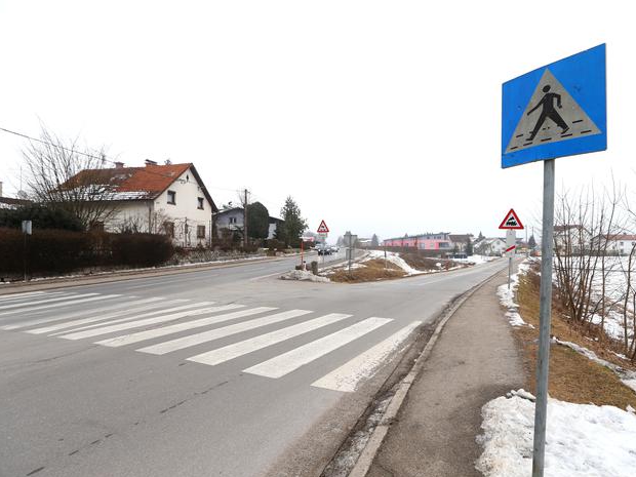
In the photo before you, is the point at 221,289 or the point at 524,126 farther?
the point at 221,289

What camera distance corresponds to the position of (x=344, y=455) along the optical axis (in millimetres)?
3263

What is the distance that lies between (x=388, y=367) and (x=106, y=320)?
6.38 metres

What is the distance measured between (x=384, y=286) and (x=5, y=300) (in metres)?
14.3

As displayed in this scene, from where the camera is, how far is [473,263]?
216 feet

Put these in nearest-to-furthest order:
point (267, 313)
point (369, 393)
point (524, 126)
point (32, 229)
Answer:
point (524, 126)
point (369, 393)
point (267, 313)
point (32, 229)

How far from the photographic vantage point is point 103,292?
45.7 feet

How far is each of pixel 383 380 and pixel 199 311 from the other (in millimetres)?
5873

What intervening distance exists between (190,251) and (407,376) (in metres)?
28.5

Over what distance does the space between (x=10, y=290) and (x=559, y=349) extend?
18.3m

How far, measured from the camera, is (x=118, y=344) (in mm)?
6472

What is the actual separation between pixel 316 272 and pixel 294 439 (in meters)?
18.6

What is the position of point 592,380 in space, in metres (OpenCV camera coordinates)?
(3.51, 1.81, 4.97)

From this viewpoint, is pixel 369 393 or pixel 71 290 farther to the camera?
pixel 71 290

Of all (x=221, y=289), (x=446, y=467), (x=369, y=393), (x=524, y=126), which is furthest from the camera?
(x=221, y=289)

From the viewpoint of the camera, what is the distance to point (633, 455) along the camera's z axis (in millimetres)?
3061

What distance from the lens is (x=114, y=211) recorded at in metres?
29.5

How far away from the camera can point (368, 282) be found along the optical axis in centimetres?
2080

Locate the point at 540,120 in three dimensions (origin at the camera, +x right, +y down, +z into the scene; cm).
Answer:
(137, -73, 240)

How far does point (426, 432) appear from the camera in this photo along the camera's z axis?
142 inches

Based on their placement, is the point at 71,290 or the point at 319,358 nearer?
the point at 319,358

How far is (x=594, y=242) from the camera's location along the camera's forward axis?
1039cm

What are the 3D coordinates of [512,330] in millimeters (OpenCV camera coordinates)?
(3956, 1885, 7908)
